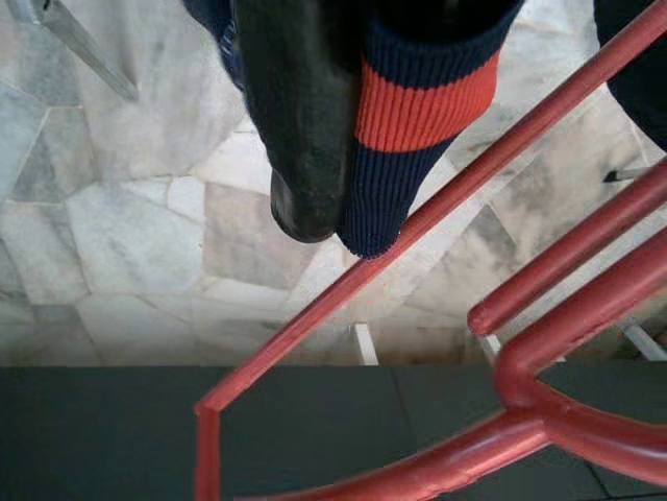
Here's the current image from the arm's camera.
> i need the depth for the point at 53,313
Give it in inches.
It's 38.3 inches away.
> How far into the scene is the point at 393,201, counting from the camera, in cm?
7.1 centimetres.
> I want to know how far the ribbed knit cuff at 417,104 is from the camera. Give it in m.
0.061 metres or so.
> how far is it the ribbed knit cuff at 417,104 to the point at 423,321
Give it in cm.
It comes to 118.6 centimetres.
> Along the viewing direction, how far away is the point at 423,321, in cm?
120.3 centimetres.
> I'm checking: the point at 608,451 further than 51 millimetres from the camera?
yes
